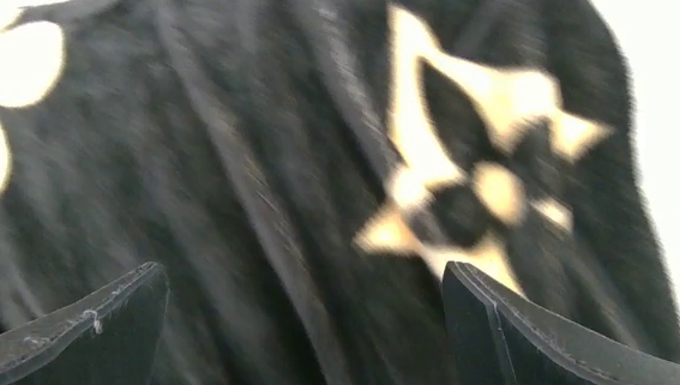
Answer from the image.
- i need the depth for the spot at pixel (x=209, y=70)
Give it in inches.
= 8.3
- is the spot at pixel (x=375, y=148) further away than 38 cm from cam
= No
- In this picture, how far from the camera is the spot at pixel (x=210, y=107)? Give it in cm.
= 20.4
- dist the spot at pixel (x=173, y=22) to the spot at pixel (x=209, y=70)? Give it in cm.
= 2.9
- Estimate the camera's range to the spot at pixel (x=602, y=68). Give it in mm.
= 214
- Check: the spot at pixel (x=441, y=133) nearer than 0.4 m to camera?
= Yes
